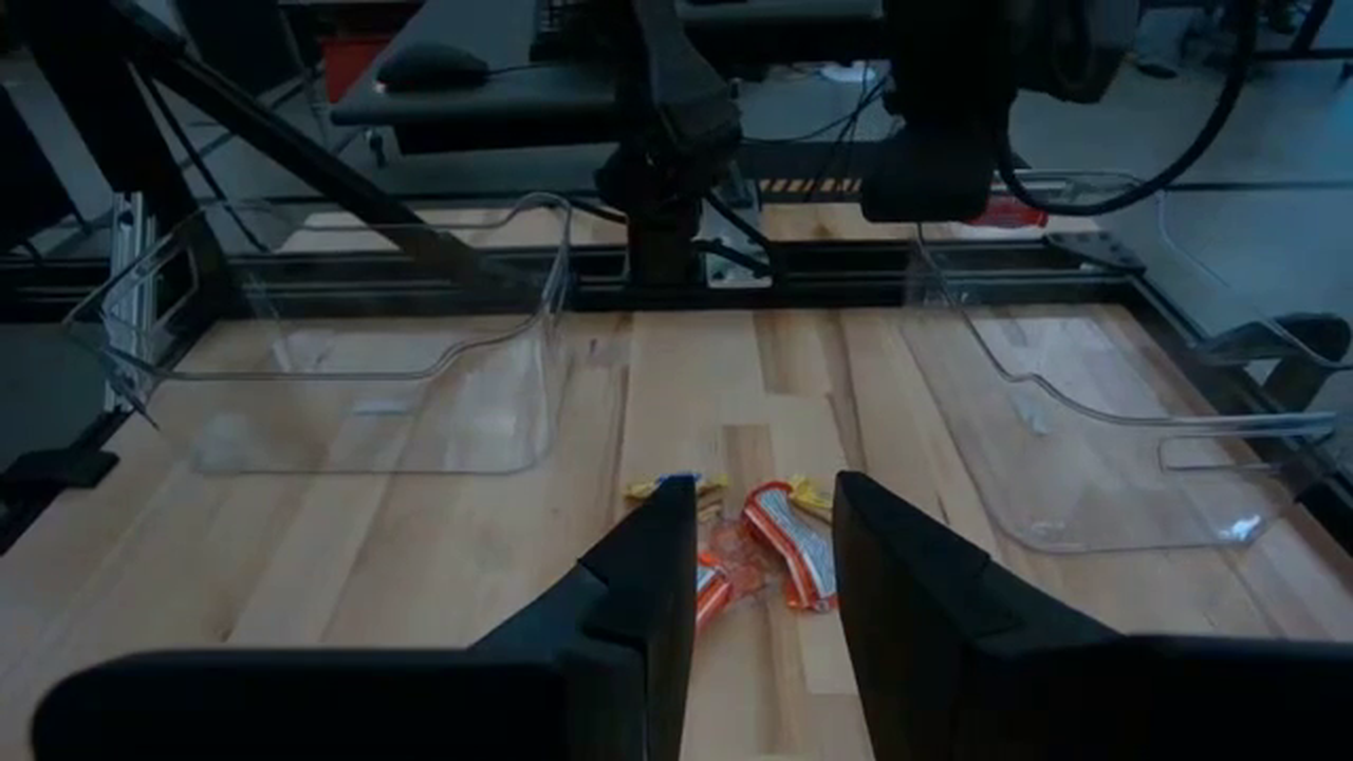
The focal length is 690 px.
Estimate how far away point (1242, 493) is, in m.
0.386
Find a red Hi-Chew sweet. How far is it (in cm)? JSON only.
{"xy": [800, 546], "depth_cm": 34.3}
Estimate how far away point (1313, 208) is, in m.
2.464
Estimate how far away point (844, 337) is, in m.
0.512
